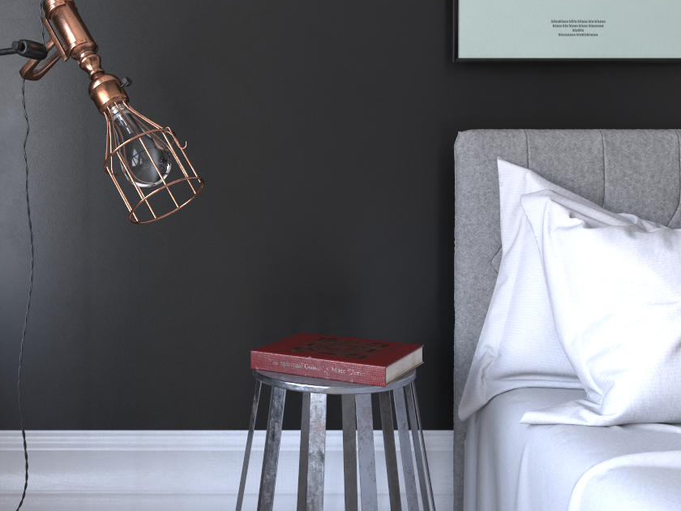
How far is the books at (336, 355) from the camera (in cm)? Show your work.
Edges: (252, 350), (416, 367)
Actual size ≈ 40.8 cm
Apparent size = √((416 − 252)² + (367 − 350)²) = 165 px
Focal length ≈ 720 px
Depth = focal length × actual size / apparent size = 720 × 40.8 / 165 = 178.0 cm
